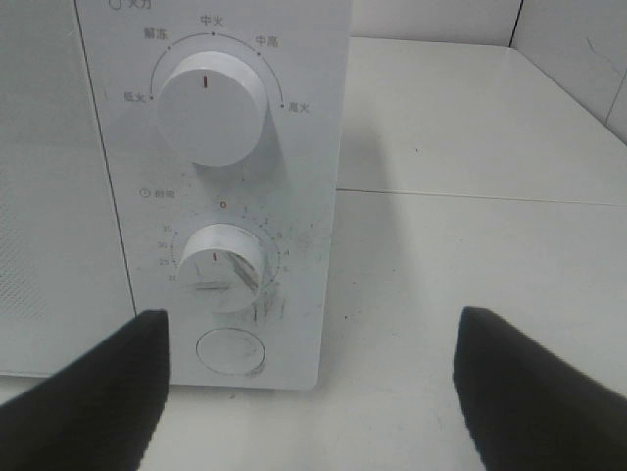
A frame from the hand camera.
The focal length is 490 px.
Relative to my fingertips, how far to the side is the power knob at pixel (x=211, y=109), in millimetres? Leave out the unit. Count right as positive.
-34
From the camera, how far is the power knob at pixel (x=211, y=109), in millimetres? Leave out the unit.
167
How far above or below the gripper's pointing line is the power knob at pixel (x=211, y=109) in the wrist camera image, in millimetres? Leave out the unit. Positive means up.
+47
